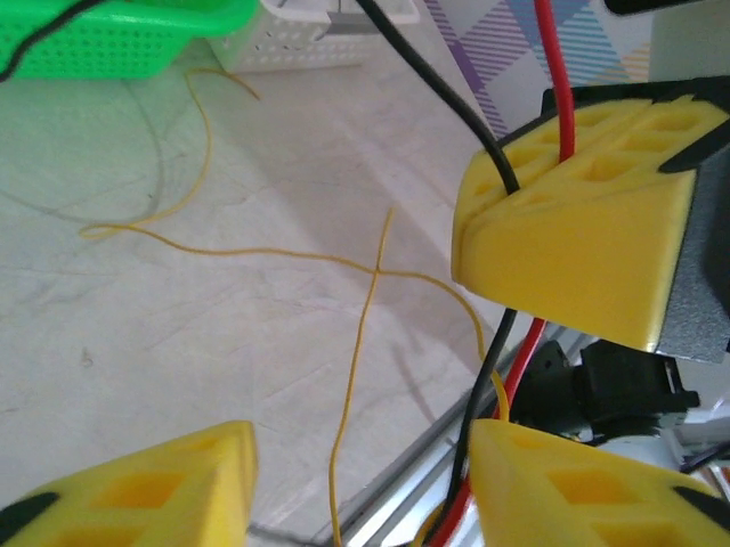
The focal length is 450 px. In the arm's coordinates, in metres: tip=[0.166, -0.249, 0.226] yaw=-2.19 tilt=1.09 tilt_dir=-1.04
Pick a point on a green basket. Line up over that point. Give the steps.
Green basket: at (130, 39)
Going straight down, the gripper lands at: (124, 485)
Offset right in the picture ≈ -0.065 m
Offset up in the picture ≈ 0.231 m
Picture right, in the arm's axes = (cos(yaw), sin(yaw)) = (cos(-2.19), sin(-2.19)) = (-0.580, -0.814)
Picture up, in the arm's axes = (-sin(yaw), cos(yaw)) = (0.814, -0.580)
Move = offset right × picture right + offset up × picture up = -0.065 × (-0.580, -0.814) + 0.231 × (0.814, -0.580) = (0.226, -0.081) m
Goal = tip + move = (0.166, -0.249) + (0.226, -0.081) = (0.392, -0.330) m
Distance to move = √(0.226² + (-0.081)²) = 0.240 m
Lined up to begin with (within 0.02 m)? 0.240 ≥ 0.02, so no
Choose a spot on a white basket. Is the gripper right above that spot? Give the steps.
White basket: at (294, 33)
Going straight down, the gripper lands at: (124, 485)
Offset right in the picture ≈ 0.037 m
Offset up in the picture ≈ 0.327 m
Picture right, in the arm's axes = (cos(yaw), sin(yaw)) = (cos(-2.19), sin(-2.19)) = (-0.580, -0.814)
Picture up, in the arm's axes = (-sin(yaw), cos(yaw)) = (0.814, -0.580)
Move = offset right × picture right + offset up × picture up = 0.037 × (-0.580, -0.814) + 0.327 × (0.814, -0.580) = (0.245, -0.220) m
Goal = tip + move = (0.166, -0.249) + (0.245, -0.220) = (0.411, -0.469) m
Distance to move = √(0.245² + (-0.220)²) = 0.329 m
Lined up (within 0.02 m)? 0.329 ≥ 0.02, so no
